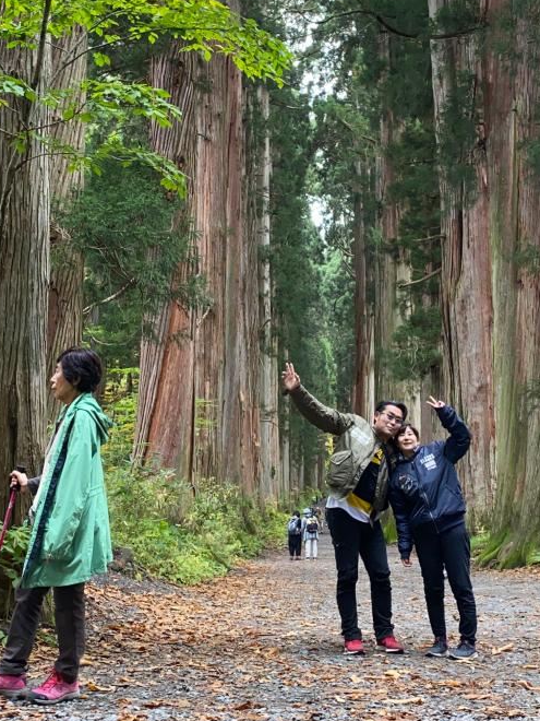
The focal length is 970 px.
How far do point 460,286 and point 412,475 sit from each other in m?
12.9

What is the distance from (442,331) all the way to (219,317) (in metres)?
5.31

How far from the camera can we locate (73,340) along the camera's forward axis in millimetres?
10747

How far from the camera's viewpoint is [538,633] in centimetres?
826

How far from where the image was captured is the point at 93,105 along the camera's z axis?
631 centimetres

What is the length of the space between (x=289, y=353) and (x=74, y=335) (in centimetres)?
2846

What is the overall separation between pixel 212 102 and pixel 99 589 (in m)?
11.7

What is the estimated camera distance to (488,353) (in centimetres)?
1901

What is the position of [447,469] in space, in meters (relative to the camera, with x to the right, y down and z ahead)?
(1.28, 0.77, 7.05)

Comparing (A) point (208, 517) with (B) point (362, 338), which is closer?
(A) point (208, 517)

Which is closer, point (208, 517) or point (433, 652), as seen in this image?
point (433, 652)

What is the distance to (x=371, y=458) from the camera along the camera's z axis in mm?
6794

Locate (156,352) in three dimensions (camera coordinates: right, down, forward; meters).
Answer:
(-1.84, -0.15, 15.84)

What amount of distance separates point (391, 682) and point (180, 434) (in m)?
10.4

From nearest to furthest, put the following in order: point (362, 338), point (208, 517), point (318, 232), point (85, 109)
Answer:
point (85, 109), point (208, 517), point (362, 338), point (318, 232)

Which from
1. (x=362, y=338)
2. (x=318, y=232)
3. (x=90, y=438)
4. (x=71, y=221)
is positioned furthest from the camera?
(x=318, y=232)

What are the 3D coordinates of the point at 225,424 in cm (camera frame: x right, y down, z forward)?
(-104, 146, 2296)

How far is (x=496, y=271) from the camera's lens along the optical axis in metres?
16.6

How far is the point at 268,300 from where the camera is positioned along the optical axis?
3570 cm

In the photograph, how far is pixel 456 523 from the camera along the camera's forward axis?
6935 mm

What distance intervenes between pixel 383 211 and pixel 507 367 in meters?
12.3

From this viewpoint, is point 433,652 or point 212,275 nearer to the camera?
point 433,652

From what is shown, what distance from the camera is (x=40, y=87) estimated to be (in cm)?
614
